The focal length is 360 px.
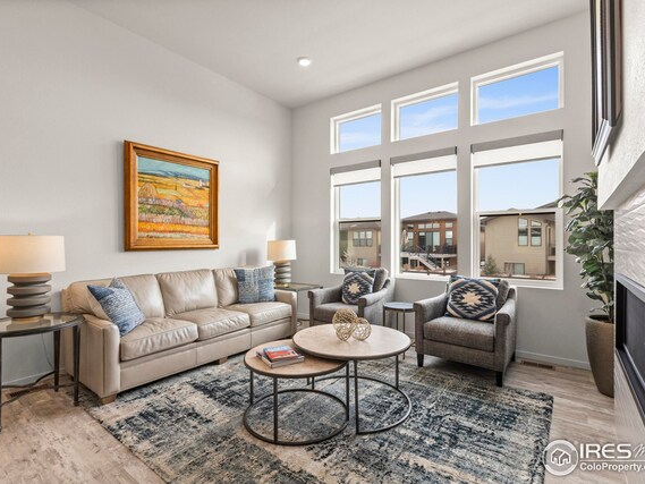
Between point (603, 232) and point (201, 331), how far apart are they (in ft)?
11.0

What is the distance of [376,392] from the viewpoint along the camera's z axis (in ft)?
8.94

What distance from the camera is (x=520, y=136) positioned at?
11.8ft

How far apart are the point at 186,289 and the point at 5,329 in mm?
1530

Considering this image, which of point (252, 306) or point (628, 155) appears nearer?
point (628, 155)

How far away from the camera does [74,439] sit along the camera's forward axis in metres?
2.10

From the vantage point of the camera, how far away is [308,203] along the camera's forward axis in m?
5.31

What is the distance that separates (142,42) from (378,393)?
4.05 meters

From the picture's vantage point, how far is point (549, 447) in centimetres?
204

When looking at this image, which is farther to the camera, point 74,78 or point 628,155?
point 74,78

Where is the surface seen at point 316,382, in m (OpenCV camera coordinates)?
(-0.05, 1.15, 2.93)

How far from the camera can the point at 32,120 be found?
2.95 m

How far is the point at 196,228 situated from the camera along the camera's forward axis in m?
4.14

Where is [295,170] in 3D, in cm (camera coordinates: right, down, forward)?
(-42, -109, 548)

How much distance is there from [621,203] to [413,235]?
2.60 metres

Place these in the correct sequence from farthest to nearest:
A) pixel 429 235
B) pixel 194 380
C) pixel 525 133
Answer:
1. pixel 429 235
2. pixel 525 133
3. pixel 194 380

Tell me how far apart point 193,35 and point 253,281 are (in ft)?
8.69

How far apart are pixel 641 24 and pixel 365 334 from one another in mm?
2012

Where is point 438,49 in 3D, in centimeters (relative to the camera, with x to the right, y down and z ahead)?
(124, -207, 386)

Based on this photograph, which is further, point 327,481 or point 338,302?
point 338,302

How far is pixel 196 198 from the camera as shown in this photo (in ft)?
13.6

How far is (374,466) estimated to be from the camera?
1.85 meters

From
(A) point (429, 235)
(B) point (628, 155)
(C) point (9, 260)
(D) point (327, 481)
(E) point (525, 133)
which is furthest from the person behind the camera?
(A) point (429, 235)
